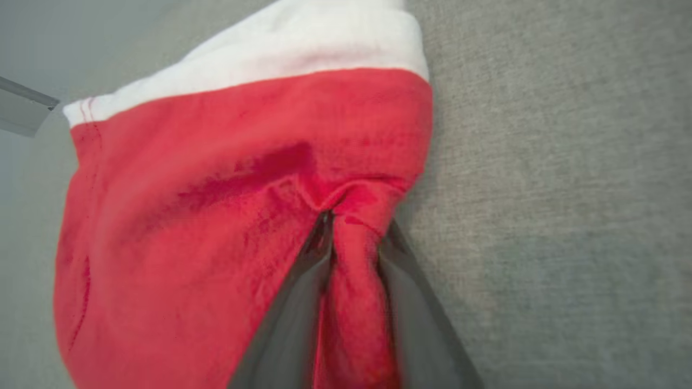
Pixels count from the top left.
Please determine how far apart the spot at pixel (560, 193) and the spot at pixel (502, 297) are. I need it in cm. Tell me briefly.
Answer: Roughly 3.5 centimeters.
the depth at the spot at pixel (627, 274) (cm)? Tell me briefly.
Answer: It's 6.7 centimeters away.
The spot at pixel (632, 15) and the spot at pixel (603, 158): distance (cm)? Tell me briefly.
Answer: roughly 5.0 centimeters
